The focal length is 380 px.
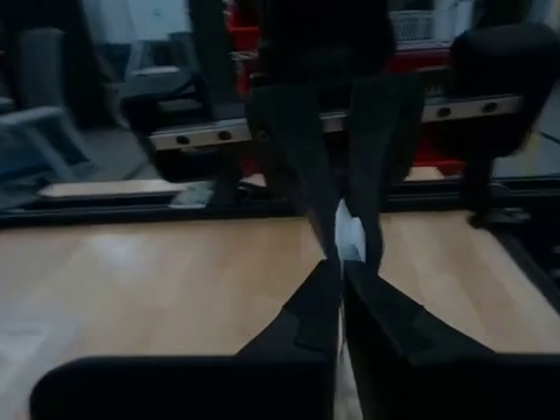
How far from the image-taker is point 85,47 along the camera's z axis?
3.958m

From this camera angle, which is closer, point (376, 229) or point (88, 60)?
point (376, 229)

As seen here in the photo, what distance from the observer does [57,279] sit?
1.530 feet

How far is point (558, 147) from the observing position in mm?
2899

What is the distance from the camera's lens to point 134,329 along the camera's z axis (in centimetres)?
37.4

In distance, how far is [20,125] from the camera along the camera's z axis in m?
1.662

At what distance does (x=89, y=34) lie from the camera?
157.10 inches

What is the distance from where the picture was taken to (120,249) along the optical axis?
1.704ft

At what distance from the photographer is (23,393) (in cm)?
31.7

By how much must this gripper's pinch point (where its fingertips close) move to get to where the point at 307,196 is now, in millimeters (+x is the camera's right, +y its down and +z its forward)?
(-8, -25, 30)

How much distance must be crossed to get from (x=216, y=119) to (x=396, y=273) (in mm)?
306

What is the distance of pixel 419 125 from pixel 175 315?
318 mm

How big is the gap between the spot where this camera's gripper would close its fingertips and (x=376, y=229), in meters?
0.028

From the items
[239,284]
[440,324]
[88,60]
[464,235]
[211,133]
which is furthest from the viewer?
[88,60]

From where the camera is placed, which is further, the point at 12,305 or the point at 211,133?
the point at 12,305

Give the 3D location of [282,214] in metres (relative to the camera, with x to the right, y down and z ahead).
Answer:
(0.005, 0.006, 0.558)

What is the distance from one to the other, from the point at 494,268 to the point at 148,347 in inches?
14.41

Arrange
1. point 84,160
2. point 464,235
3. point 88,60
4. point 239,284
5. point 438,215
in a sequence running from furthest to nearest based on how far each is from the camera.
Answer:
point 88,60, point 84,160, point 438,215, point 464,235, point 239,284

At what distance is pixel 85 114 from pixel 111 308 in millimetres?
4212

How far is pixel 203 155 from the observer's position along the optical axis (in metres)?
0.191

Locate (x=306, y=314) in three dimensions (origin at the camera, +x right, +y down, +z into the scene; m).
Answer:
(0.005, 0.020, 0.071)

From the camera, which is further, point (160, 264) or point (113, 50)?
point (113, 50)

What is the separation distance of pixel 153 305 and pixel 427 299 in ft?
0.932

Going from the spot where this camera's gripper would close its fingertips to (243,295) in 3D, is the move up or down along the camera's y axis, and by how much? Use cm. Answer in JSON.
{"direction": "down", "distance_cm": 7.1}

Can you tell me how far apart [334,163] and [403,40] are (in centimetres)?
215.5

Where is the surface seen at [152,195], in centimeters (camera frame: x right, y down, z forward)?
(-20.8, -2.4, 63.6)

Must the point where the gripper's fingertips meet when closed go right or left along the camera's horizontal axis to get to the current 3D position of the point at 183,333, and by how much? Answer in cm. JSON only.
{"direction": "left", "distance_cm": 10.9}
